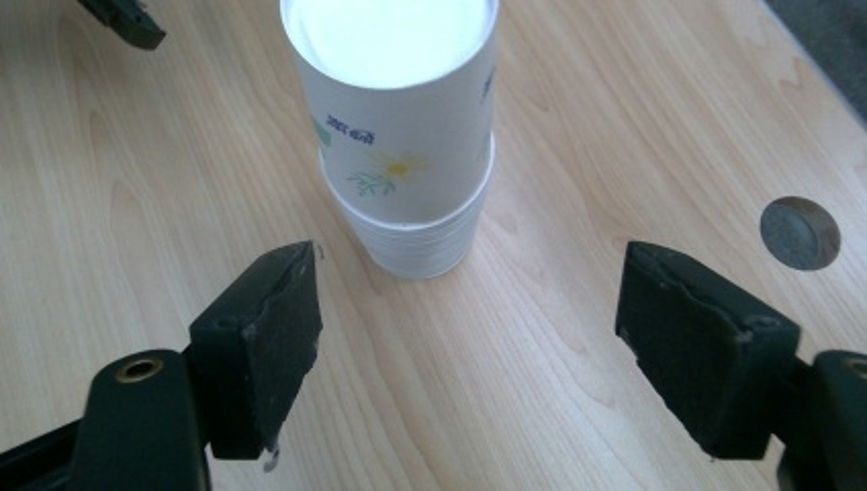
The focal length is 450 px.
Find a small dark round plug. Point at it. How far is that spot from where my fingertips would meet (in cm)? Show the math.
Where the fingertips would meet: at (467, 279), depth ≈ 11.2 cm
Small dark round plug: at (800, 232), depth ≈ 28.1 cm
Ahead = object depth - fingertip depth = 28.1 - 11.2 = 16.9 cm
Right of the fingertips ≈ 22.7 cm
Down from the fingertips ≈ -1.7 cm
Straight-line distance = sqrt(ahead^2 + right^2 + down^2) = sqrt(16.9^2 + 22.7^2 + (-1.7)^2) = 28.4 cm
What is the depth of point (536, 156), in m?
0.296
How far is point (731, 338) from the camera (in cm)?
6.6
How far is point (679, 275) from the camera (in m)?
0.080
